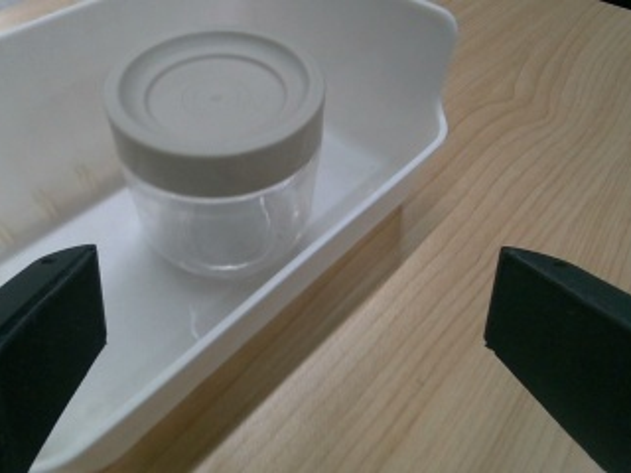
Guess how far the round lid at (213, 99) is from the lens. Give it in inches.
6.2 in
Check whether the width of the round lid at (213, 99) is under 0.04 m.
no
